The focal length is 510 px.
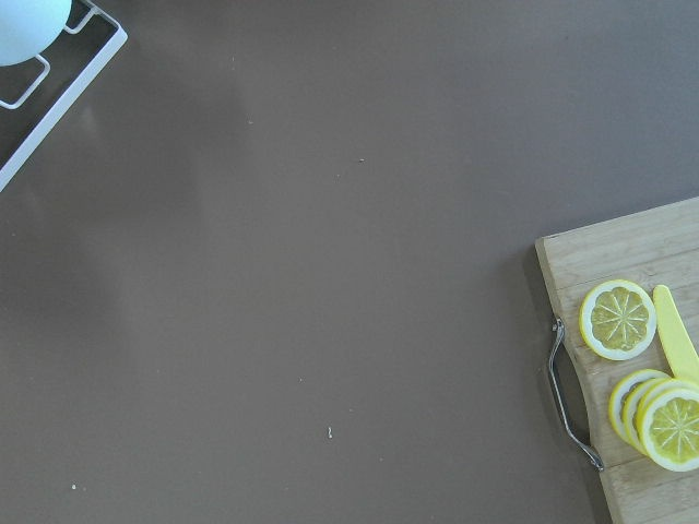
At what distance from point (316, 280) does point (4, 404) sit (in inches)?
9.53

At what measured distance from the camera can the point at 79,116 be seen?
384mm

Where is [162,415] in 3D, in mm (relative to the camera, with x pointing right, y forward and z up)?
(-137, 371, -110)

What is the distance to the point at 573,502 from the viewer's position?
38.1 cm

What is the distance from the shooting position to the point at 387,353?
382 mm

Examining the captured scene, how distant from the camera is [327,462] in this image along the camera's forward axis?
1.227 feet

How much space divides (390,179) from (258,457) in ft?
0.76

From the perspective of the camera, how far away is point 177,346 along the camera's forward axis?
37.5cm

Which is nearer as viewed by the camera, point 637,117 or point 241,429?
point 241,429

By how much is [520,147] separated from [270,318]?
235mm

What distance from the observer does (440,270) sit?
389 mm

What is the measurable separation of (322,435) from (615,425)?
0.694 feet

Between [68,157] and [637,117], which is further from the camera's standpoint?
[637,117]

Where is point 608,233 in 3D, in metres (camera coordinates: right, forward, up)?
(0.195, 0.383, 0.024)

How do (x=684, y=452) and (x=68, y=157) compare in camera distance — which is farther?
(x=68, y=157)

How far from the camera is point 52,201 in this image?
0.38 m

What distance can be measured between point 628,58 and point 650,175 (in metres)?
0.10

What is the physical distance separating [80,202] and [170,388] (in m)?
0.15

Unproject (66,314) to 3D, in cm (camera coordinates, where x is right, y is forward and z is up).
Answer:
(-20.8, 37.3, -3.7)

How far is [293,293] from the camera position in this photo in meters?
0.38

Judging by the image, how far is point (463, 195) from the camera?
0.40m

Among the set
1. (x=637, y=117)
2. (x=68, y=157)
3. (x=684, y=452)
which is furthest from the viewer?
(x=637, y=117)

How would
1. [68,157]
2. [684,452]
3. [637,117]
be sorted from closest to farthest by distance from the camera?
[684,452]
[68,157]
[637,117]
